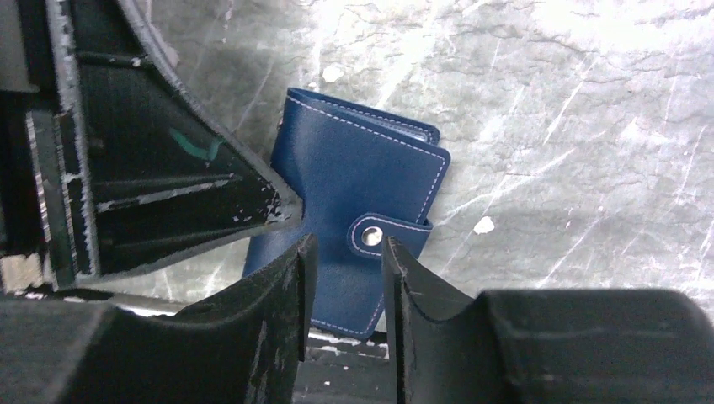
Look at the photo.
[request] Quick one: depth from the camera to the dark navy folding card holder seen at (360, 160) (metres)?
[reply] approximately 0.161 m
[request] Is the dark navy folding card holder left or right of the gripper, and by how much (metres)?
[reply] right 0.004 m
